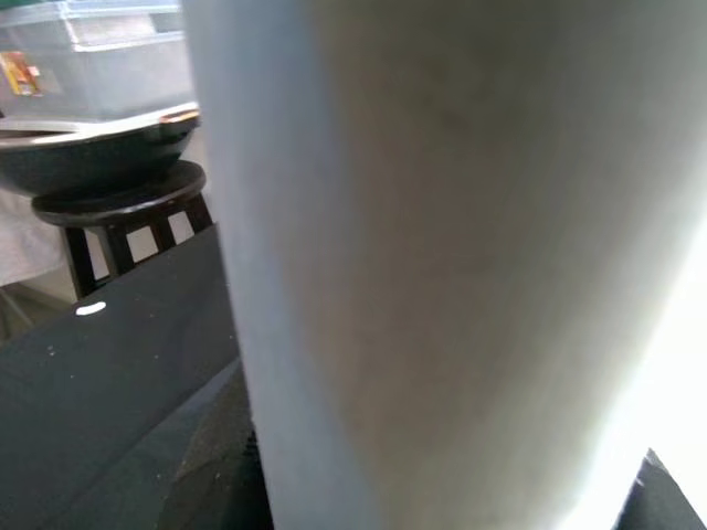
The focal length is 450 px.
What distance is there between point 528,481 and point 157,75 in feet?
1.99

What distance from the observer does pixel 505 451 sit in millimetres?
59

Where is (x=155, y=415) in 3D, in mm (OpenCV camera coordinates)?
(-112, 88, 252)

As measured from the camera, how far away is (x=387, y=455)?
0.201 ft

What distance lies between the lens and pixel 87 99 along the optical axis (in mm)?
504

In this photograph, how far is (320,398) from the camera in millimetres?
60

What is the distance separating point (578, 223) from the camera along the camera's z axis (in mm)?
48

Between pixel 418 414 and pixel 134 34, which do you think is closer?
pixel 418 414

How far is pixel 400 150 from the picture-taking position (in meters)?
0.05

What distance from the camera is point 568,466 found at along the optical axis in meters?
0.06

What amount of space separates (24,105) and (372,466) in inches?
26.63

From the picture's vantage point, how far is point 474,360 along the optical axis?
2.13 inches

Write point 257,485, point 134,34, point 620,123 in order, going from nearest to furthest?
point 620,123, point 257,485, point 134,34

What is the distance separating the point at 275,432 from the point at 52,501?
215 mm

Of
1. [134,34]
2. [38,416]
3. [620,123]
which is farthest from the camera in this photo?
[134,34]

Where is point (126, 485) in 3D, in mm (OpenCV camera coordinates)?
(-110, 110, 216)

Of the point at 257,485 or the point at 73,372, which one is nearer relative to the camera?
the point at 257,485

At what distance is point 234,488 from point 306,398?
1.7cm

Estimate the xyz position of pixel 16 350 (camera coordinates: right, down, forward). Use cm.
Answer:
(-23.3, 6.3, 30.7)

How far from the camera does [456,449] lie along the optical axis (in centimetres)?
5.9

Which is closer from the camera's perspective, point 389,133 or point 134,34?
point 389,133

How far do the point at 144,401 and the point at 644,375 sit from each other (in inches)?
10.60

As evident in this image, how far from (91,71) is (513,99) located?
1.882 ft
